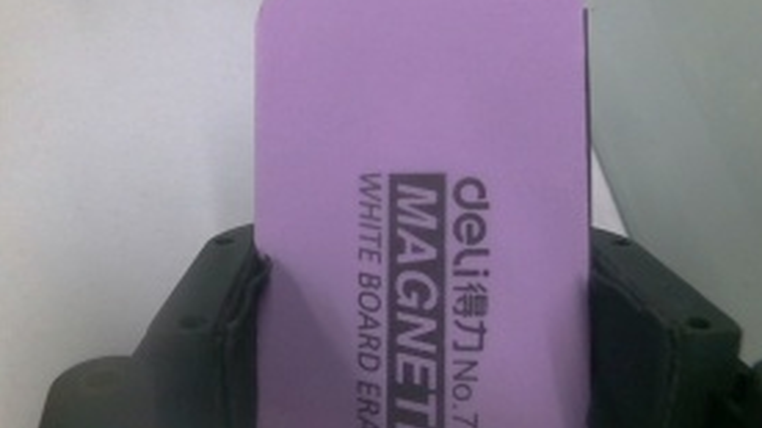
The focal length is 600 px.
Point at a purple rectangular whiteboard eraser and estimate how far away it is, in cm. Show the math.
Pixel: (423, 144)
Edges: (271, 260), (586, 260)
Size in the image = 586 - 271 = 315 px
Real size ≈ 4.6 cm
Distance = focal length * real size / size in the image = 600 * 4.6 / 315 = 8.8 cm
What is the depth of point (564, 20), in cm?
8.6
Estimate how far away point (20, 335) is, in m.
0.158
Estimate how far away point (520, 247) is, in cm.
8.6
